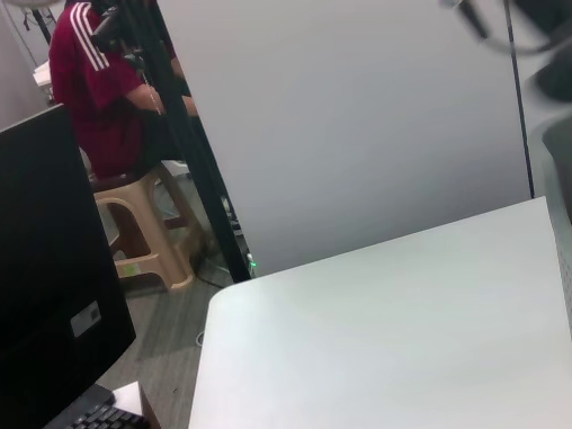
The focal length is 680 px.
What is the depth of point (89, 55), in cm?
199.6
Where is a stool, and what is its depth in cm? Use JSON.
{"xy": [152, 226], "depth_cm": 239.8}
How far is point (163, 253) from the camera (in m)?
2.430
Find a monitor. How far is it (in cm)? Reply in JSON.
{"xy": [42, 270], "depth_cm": 81.3}
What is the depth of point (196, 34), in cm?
76.7
